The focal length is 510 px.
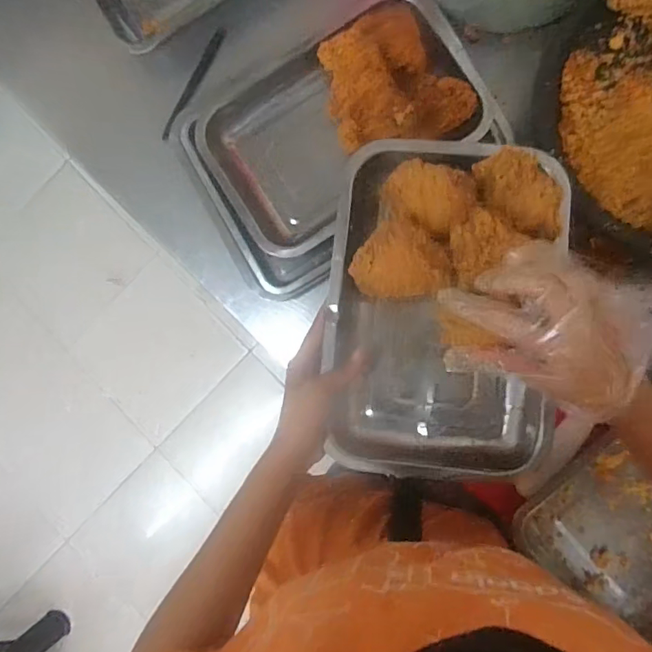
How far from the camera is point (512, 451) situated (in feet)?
1.489

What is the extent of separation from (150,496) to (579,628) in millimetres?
1464

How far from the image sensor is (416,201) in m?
0.455

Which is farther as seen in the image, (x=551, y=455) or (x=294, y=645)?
(x=551, y=455)

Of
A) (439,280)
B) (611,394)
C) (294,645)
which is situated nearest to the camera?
(294,645)

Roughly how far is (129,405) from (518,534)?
48.47 inches

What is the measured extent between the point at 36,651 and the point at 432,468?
149.6 centimetres

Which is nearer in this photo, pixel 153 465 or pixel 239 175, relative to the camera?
pixel 239 175

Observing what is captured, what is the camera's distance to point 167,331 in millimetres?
1474

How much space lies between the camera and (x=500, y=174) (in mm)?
444

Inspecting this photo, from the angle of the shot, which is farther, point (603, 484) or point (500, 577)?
point (603, 484)

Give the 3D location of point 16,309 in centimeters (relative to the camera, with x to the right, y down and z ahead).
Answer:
(-109.8, -6.1, 191.0)

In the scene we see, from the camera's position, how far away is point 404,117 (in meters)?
0.533

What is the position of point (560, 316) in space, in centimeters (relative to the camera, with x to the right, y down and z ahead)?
(17.7, -0.7, 36.6)

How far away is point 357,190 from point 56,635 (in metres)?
1.590

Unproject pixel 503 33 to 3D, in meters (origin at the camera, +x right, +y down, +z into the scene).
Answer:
(0.202, -0.329, 0.556)

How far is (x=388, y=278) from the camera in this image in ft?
1.482

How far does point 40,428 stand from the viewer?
6.464 feet

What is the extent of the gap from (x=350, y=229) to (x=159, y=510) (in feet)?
4.372

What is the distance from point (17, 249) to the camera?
1.775 metres

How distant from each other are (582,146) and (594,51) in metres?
0.105

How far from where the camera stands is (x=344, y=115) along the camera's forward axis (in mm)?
545

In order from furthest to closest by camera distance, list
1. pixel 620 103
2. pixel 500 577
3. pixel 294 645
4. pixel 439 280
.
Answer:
pixel 620 103 > pixel 439 280 > pixel 500 577 > pixel 294 645
